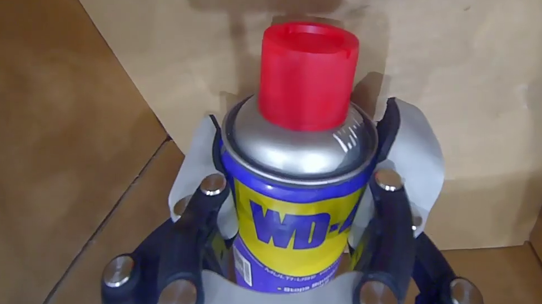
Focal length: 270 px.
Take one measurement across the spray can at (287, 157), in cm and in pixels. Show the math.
Actual size ≈ 5.4 cm
Edges: (222, 157), (374, 157)
Apparent size = 374 − 222 = 152 px
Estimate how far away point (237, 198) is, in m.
0.10
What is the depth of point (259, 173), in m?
0.09
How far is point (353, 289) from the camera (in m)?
0.06
